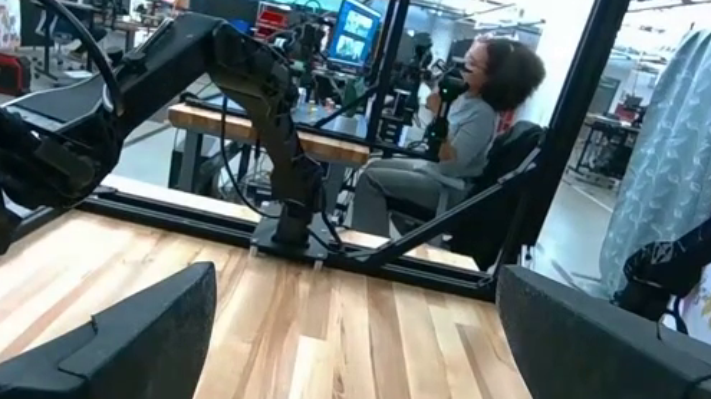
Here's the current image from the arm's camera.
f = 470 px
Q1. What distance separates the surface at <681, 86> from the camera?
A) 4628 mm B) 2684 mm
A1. B) 2684 mm

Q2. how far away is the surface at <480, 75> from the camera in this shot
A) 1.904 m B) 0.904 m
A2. A) 1.904 m

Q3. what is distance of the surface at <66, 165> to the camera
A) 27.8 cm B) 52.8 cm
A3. A) 27.8 cm

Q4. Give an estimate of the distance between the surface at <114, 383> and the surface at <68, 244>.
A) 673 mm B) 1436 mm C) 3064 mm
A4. A) 673 mm

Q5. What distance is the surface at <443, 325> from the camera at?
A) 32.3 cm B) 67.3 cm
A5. B) 67.3 cm

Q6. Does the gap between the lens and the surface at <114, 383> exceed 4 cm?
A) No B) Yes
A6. B) Yes

